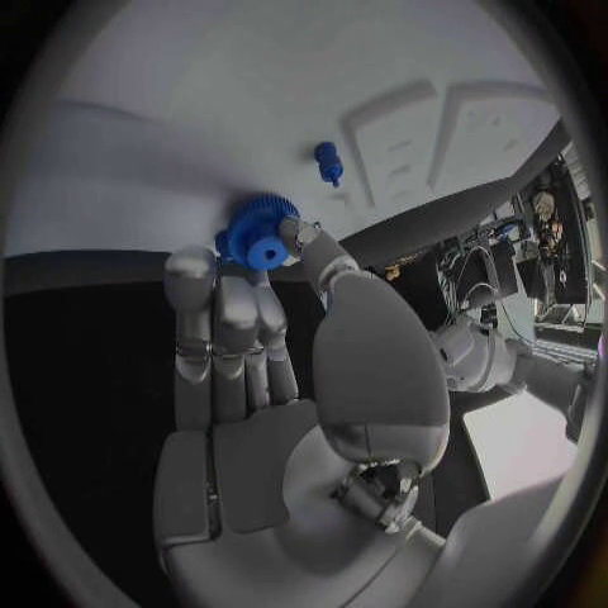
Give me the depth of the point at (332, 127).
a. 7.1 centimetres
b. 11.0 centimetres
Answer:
a.
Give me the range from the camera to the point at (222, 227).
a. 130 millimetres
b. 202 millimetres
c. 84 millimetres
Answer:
a.
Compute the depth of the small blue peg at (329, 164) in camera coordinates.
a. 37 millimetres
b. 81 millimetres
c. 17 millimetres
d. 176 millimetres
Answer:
b.
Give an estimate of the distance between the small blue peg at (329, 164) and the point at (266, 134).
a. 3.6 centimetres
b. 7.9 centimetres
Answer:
a.
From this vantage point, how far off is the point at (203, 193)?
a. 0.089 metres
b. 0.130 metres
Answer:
a.
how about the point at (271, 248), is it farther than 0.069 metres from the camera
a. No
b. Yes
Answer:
b.
